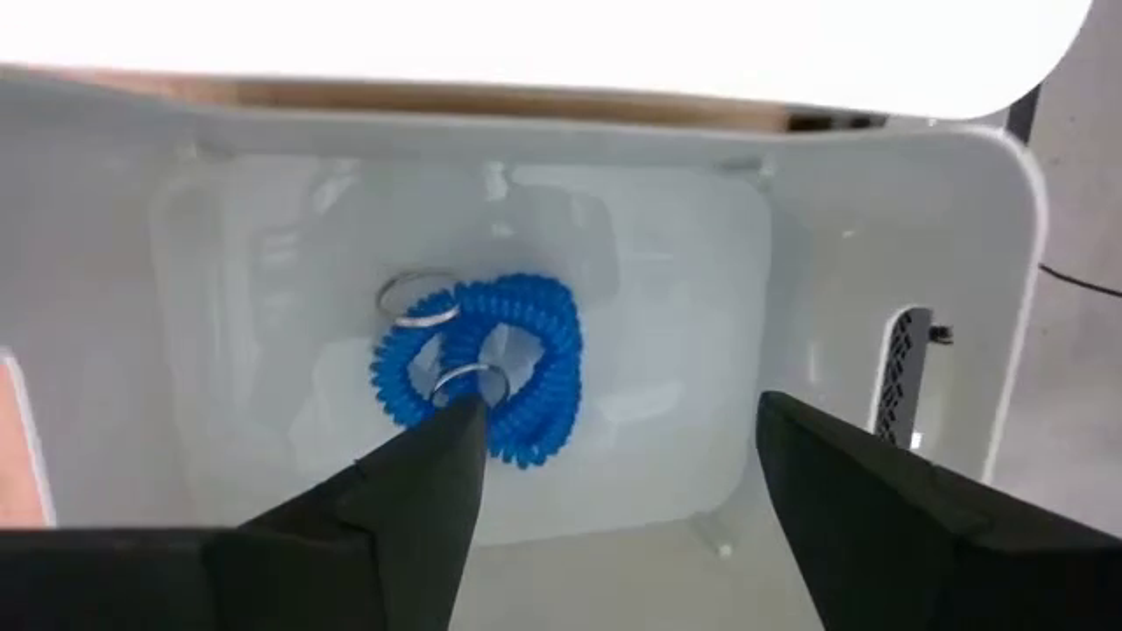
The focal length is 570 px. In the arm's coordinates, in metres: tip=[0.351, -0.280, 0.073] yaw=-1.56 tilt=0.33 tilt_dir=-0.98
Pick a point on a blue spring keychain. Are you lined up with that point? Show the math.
Blue spring keychain: at (482, 367)
Spot straight below the gripper: (549, 351)
Offset right in the picture ≈ -0.017 m
Offset up in the picture ≈ -0.005 m
Picture right, in the arm's axes = (cos(yaw), sin(yaw)) = (cos(-1.56), sin(-1.56)) = (0.011, -1.000)
Picture up, in the arm's axes = (-sin(yaw), cos(yaw)) = (1.000, 0.011)
Move = offset right * picture right + offset up * picture up = -0.017 * (0.011, -1.000) + (-0.005) * (1.000, 0.011) = (-0.005, 0.017) m
Goal = tip + move = (0.351, -0.280) + (-0.005, 0.017) = (0.346, -0.263) m
Distance to move = sqrt((-0.005)^2 + 0.017^2) = 0.018 m
Lined up (within 0.02 m)? 0.018 < 0.02, so yes
